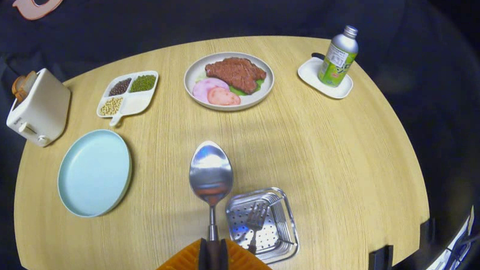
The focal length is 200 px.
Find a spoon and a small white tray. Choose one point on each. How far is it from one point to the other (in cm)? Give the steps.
Spoon: at (208, 185), depth ≈ 15.9 cm
Small white tray: at (135, 100), depth ≈ 44.6 cm
Offset in the image plane ≈ 27.3 cm
Depth offset = 44.6 - 15.9 = 28.7 cm
Straight-line distance = √(offset in the image plane² + depth offset²) = √(27.3² + 28.7²) = 39.6 cm
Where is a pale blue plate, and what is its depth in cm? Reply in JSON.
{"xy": [96, 167], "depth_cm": 38.6}
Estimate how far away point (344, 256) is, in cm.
25.6
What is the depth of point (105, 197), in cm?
35.2
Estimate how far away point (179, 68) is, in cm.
49.7
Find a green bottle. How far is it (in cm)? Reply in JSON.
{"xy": [342, 48], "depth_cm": 27.4}
